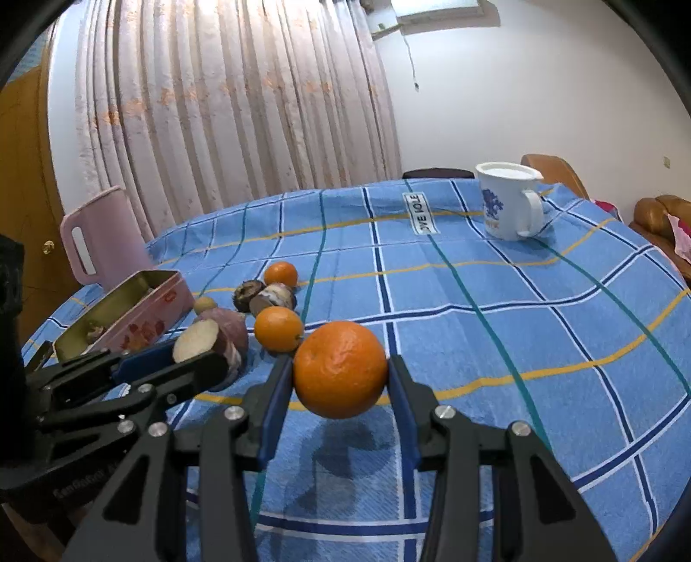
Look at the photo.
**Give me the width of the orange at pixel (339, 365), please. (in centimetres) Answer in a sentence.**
My estimate is 4.0 cm.

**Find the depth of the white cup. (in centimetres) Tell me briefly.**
About 27.9 cm.

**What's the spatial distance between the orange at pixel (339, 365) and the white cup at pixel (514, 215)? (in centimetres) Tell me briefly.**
Somewhere around 32.0 cm.

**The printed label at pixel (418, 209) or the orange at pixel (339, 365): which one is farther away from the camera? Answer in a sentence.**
The printed label is further.

